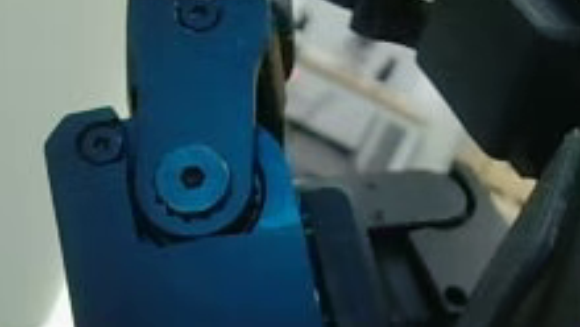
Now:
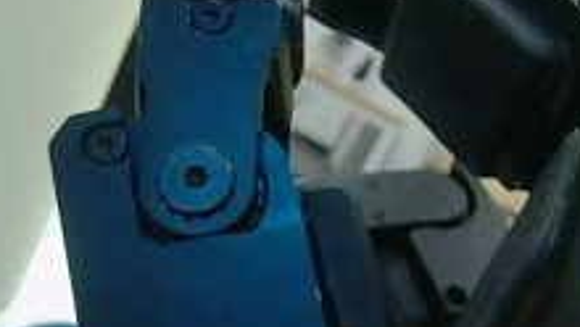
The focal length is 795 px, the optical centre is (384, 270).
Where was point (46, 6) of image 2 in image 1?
[75, 29]
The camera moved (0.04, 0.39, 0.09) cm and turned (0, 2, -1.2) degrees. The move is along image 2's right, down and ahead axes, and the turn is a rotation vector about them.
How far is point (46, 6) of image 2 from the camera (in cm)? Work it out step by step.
In image 1: (75, 29)
Lens distortion: small
With the camera's turn undone = (75, 29) rotated by (0, -2, 1.2) degrees = (48, 19)
Disparity in y = 19 - 6 = 13 px
Pixels from centre = 19 - 270 = -251 px
Depth = (focal length × move down - pixels from centre × move ahead) / disparity = (795 × 0.39 - (-251) × 0.09) / 13 = (310.05 - (-22.59)) / 13 = 332.64 / 13 = 25.6 cm
